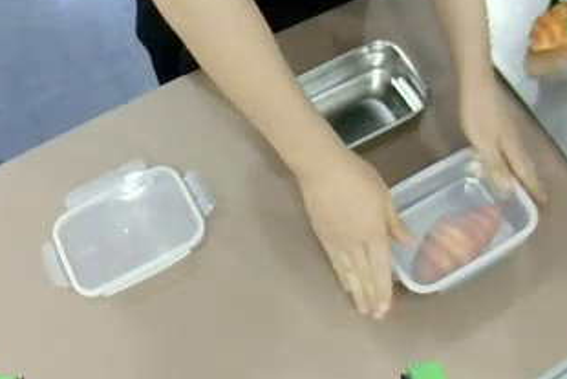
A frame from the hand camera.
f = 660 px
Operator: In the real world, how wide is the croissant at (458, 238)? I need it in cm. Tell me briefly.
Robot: The croissant at (458, 238): about 6.1 cm.
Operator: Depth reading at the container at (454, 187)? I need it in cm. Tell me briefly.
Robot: 81.3 cm.
